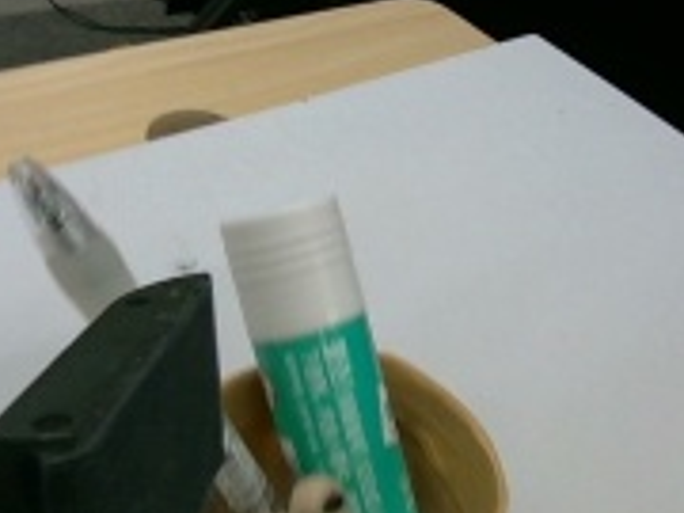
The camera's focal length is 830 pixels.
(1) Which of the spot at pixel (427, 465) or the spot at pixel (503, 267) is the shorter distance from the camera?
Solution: spot at pixel (427, 465)
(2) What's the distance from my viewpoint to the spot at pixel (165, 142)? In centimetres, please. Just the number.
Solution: 37.4
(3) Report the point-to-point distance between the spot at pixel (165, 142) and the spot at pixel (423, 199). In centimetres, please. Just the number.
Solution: 11.8
